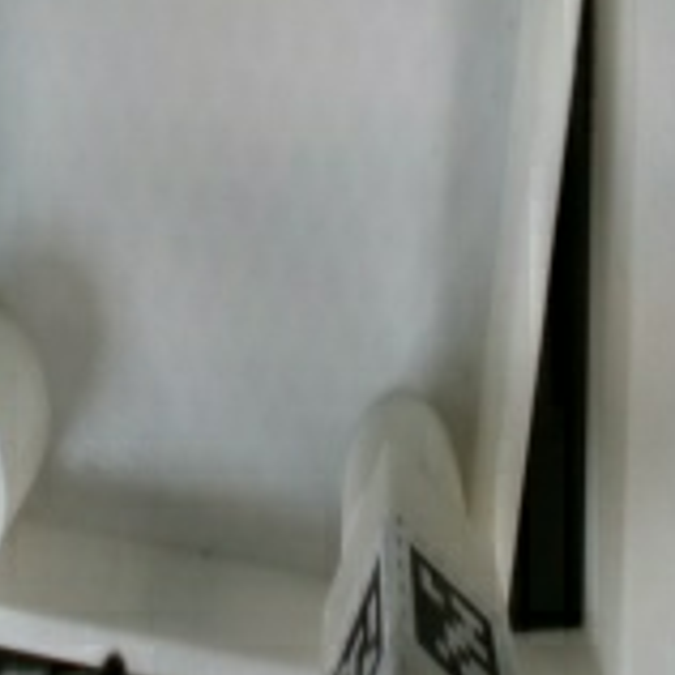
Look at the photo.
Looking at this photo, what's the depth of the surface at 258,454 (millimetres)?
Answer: 189 mm
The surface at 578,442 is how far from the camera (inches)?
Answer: 7.3 in
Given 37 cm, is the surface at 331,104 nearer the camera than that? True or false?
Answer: true
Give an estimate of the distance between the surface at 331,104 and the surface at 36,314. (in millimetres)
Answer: 85 mm
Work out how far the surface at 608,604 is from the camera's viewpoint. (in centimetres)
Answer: 17.3 cm
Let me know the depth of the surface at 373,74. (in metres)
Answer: 0.169 m
